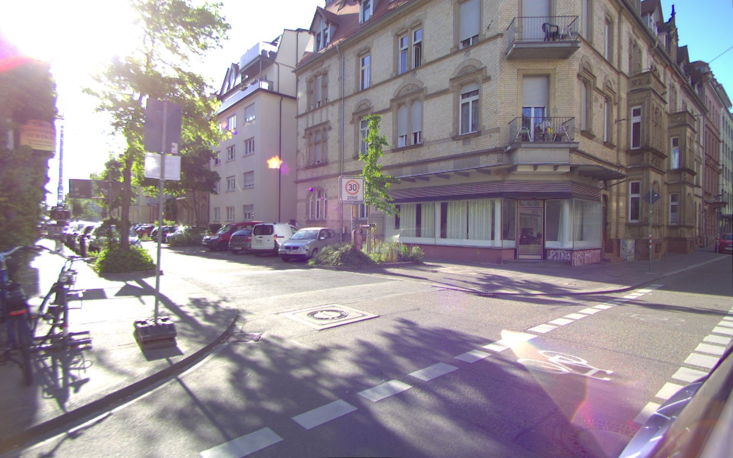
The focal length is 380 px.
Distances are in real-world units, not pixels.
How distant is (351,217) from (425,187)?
5.94 meters

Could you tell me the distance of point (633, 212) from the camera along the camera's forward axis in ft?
64.4

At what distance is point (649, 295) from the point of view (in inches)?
345

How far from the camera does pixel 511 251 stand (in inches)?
612

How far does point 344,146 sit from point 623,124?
583 inches

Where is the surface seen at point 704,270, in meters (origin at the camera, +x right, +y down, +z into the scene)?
(13.08, 1.67, 14.47)

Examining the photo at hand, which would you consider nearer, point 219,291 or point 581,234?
point 219,291

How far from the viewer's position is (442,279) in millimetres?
10701

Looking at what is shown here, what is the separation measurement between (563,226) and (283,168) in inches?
941

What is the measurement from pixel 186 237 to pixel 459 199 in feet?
70.7

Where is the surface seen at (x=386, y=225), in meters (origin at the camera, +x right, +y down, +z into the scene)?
(1.36, 0.04, 20.36)

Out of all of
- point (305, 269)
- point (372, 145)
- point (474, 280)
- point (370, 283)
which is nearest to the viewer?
point (370, 283)

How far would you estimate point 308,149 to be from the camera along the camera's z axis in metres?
26.4

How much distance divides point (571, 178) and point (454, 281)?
8125 mm

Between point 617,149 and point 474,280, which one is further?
point 617,149

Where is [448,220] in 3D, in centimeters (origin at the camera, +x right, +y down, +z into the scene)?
(411, -18, 1790)

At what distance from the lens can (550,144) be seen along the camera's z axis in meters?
14.4

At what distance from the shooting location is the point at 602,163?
1730 cm

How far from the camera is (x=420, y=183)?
18635mm

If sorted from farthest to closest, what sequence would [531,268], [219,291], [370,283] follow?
[531,268] > [370,283] > [219,291]

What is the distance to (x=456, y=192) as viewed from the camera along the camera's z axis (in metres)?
17.8

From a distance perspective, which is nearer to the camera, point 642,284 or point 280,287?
point 280,287

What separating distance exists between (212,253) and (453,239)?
14013 mm
